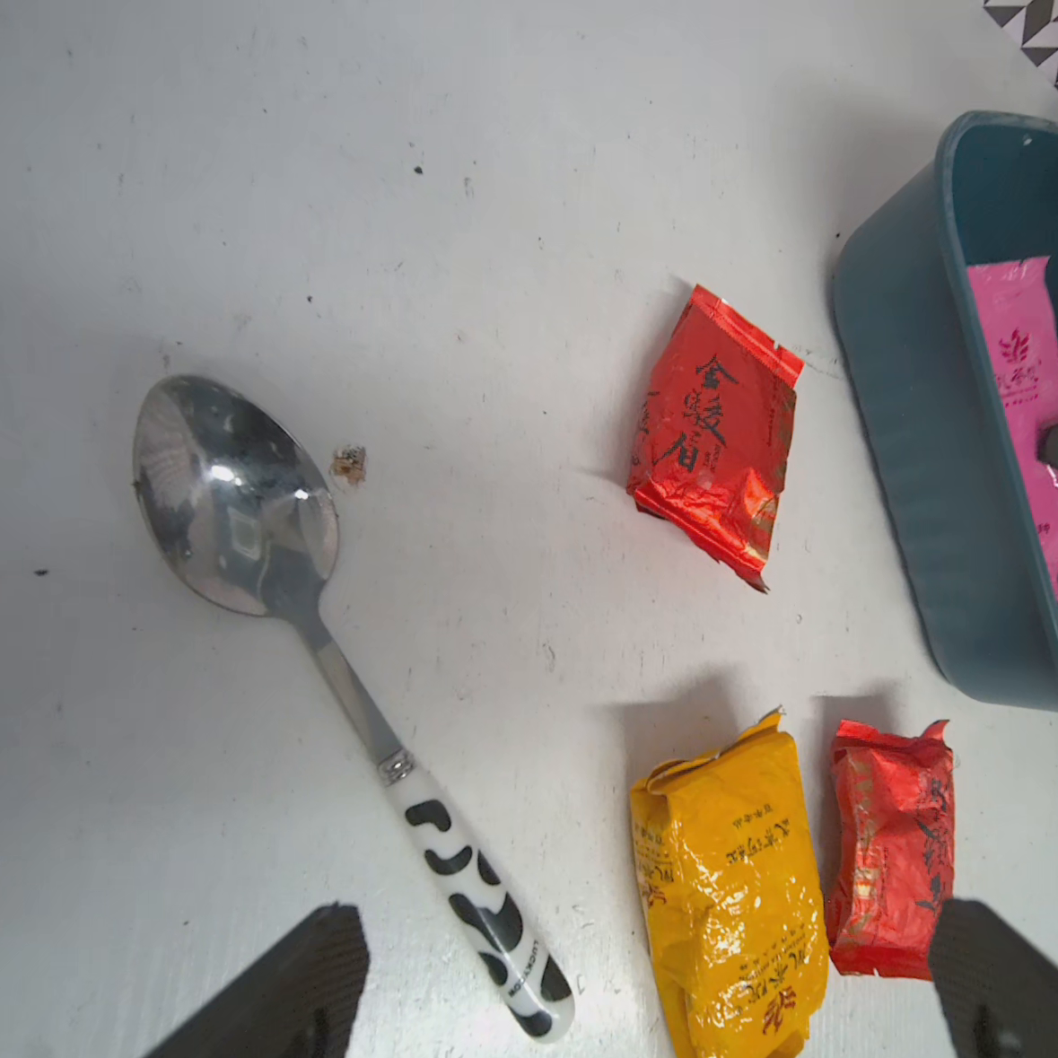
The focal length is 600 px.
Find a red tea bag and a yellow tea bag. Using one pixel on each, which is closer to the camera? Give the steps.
Red tea bag: at (713, 439), depth ~ 20.4 cm
Yellow tea bag: at (725, 865), depth ~ 18.3 cm
Compare the depths: 18.3 < 20.4
Closer: yellow tea bag
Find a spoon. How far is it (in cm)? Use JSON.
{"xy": [235, 495], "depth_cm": 13.1}
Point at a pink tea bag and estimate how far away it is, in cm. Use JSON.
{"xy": [1012, 301], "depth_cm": 27.9}
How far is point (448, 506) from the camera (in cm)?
17.6
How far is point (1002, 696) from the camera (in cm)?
26.2
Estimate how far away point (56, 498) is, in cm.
13.0
